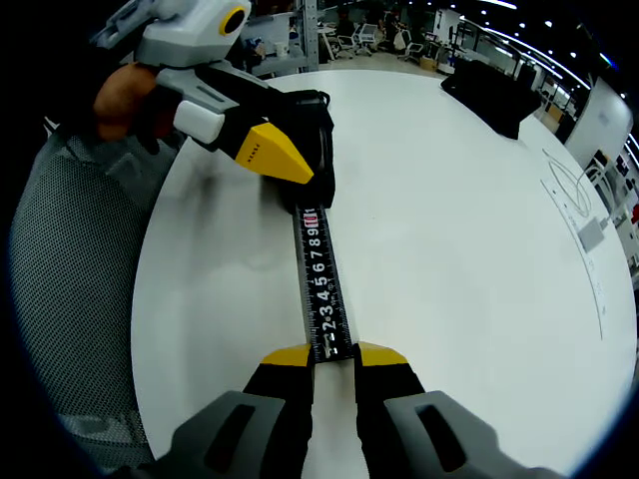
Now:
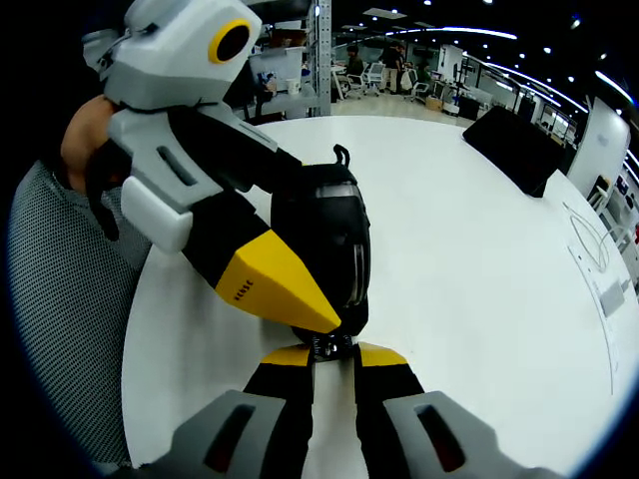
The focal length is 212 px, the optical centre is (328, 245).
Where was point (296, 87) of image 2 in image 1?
[284, 50]
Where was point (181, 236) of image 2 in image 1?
[217, 127]
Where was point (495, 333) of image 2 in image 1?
[456, 222]
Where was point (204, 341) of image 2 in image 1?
[213, 231]
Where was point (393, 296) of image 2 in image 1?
[362, 186]
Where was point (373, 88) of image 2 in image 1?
[365, 48]
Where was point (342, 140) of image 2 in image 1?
[326, 89]
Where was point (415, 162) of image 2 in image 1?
[390, 103]
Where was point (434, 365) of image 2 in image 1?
[398, 236]
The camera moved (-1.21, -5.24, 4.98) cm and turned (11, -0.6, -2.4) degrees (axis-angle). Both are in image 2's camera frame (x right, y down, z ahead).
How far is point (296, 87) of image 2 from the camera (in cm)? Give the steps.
Same point in image 1: (284, 50)
Lens distortion: too large to triangulate
Depth by eye ≈ 84.9 cm
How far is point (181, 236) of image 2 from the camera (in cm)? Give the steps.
Same point in image 1: (217, 127)
Lens distortion: too large to triangulate
Depth by eye ≈ 6.5 cm
